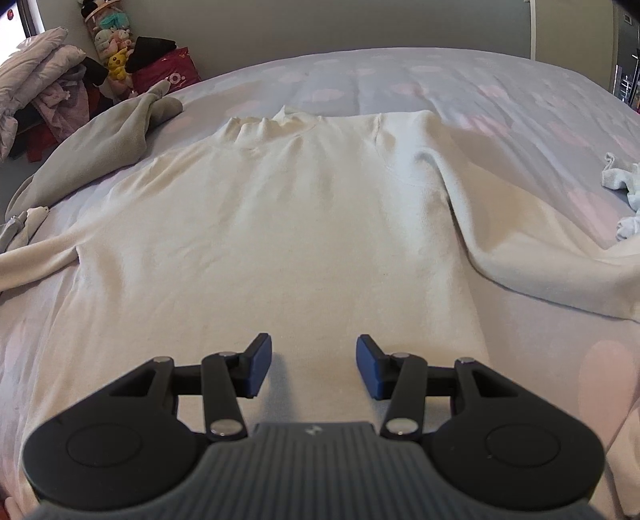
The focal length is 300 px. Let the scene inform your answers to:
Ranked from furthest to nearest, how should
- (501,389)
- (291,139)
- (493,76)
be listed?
(493,76) > (291,139) > (501,389)

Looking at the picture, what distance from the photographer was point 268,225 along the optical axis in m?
0.255

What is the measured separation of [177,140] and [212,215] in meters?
0.277

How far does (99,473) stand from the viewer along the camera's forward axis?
3.4 cm

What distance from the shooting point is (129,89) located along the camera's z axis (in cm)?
139.5

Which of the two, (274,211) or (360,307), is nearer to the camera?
(360,307)

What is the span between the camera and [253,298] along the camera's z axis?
208mm

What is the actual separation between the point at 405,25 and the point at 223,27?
1.022 meters

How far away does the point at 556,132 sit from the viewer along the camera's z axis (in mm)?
292

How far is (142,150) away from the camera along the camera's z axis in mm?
427

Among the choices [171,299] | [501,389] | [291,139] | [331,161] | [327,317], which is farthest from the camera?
[291,139]

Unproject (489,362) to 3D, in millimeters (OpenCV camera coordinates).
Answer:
(102, 55, 150)

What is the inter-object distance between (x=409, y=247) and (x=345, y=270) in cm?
5.2

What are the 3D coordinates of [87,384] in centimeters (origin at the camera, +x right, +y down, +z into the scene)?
(-19.3, 9.7, 18.4)

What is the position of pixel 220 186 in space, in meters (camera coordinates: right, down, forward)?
(-0.107, -0.093, 0.315)

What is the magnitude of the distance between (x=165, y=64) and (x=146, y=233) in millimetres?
1641

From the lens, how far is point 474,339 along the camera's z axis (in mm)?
160

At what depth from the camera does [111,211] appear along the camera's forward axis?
34.5 centimetres

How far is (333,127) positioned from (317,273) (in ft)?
0.781

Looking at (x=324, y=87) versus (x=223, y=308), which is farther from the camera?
(x=324, y=87)

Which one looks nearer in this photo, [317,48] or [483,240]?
[483,240]

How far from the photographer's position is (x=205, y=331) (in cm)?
19.6

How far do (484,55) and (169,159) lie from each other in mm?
906
